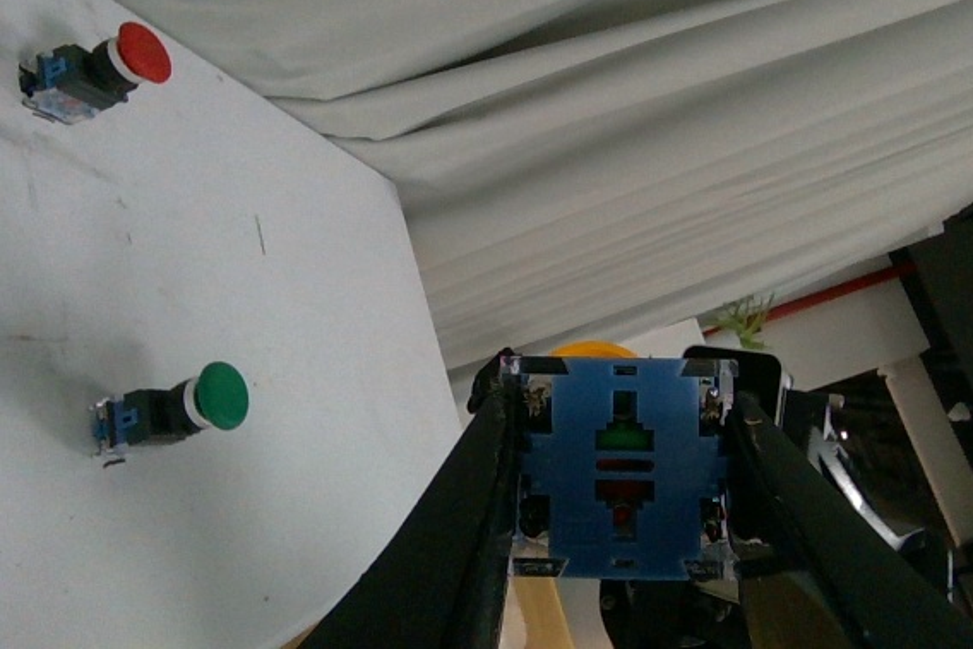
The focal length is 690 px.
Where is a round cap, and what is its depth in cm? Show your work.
Pixel: (223, 391)
Edges: (221, 362), (221, 428)
Span in the image = 428 − 362 = 66 px
True span ≈ 3.7 cm
Distance = focal length × true span ÷ span in the image = 690 × 3.7 ÷ 66 = 38.7 cm
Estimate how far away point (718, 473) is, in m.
0.091
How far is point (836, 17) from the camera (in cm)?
74.5
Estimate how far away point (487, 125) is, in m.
0.819
